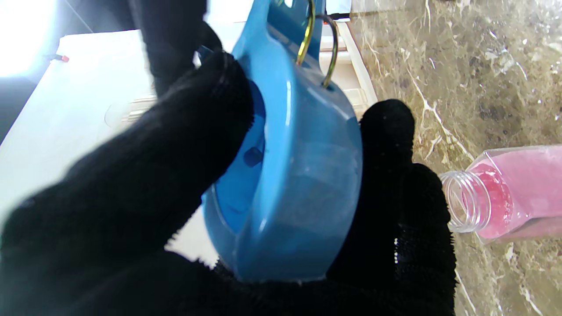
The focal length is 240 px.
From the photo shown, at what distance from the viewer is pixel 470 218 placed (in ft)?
0.57

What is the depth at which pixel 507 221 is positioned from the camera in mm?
167

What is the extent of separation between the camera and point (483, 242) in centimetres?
31.9

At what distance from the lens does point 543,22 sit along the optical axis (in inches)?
8.65

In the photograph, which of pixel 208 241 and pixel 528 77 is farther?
pixel 208 241

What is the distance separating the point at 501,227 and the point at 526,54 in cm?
19.5

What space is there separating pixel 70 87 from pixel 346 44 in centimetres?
105.3

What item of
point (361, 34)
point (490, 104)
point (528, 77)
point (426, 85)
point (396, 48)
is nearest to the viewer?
point (528, 77)

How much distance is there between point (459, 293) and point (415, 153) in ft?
0.81

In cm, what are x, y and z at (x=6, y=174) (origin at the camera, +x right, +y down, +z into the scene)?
(-87.0, 3.8, 73.3)

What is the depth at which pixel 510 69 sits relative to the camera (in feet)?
0.85

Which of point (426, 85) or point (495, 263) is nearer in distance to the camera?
point (495, 263)

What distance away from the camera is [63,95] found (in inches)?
35.05

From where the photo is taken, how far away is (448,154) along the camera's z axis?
1.247 ft

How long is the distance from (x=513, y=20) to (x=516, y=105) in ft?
0.29

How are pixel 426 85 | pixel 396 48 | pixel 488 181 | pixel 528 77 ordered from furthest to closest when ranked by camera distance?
1. pixel 396 48
2. pixel 426 85
3. pixel 528 77
4. pixel 488 181

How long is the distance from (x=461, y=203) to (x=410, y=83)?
0.36 meters

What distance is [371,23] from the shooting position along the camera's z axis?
0.63m

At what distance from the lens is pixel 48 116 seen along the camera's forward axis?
2.762 feet

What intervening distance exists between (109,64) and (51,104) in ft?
0.84

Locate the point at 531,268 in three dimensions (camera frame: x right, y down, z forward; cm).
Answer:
(27.0, 11.7, 25.6)

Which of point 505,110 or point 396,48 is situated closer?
point 505,110

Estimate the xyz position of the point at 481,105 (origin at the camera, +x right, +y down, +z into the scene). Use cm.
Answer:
(25.3, -7.2, 30.5)
